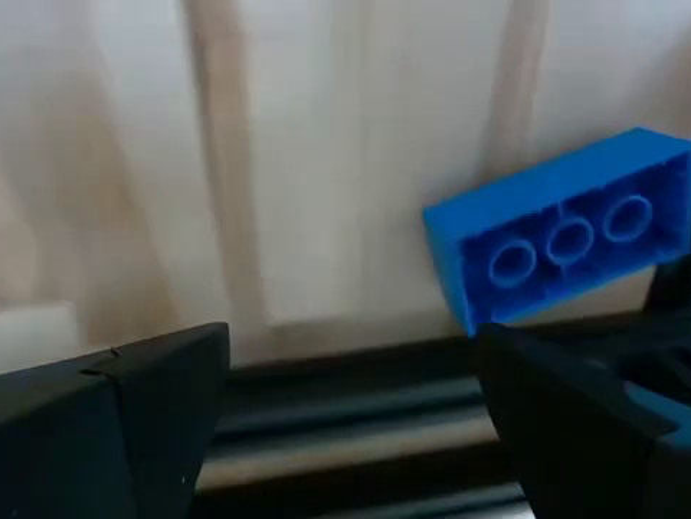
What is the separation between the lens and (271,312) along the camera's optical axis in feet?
0.464

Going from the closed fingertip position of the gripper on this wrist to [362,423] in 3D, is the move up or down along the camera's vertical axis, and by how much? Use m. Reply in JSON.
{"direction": "down", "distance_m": 0.031}

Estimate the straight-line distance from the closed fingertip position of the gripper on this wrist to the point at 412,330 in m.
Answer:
0.050

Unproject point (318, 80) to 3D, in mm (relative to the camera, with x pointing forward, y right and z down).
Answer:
(114, -7, -44)

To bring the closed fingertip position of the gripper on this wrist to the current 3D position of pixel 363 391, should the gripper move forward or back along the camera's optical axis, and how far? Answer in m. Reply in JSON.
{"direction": "forward", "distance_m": 0.034}

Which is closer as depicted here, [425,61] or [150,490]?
[150,490]

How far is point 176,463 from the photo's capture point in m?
0.072

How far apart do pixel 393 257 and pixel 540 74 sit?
0.204 ft

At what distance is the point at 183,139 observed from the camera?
113 millimetres

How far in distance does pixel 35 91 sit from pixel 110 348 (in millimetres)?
69

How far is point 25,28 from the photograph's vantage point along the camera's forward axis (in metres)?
0.095

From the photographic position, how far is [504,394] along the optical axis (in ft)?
0.309

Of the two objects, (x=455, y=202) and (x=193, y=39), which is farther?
(x=455, y=202)

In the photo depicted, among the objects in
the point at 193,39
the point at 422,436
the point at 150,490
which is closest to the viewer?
the point at 150,490

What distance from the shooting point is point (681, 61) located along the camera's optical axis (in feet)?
0.434

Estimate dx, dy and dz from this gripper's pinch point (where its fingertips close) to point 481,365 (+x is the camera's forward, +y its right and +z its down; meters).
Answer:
(-0.005, 0.028, 0.003)

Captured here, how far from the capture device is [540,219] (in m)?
0.126

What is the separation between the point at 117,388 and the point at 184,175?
0.216 feet

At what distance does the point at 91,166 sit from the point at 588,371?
116 mm

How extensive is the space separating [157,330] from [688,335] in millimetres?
169

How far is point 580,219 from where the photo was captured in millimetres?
124

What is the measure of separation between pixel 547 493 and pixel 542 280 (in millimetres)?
65

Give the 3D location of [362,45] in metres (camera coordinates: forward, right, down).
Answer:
(0.112, 0.004, -0.051)

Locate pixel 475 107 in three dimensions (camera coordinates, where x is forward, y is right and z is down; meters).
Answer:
(0.126, 0.034, -0.040)

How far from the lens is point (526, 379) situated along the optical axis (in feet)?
0.284

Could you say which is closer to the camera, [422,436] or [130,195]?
[130,195]

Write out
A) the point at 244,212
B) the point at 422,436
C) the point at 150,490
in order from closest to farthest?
1. the point at 150,490
2. the point at 244,212
3. the point at 422,436
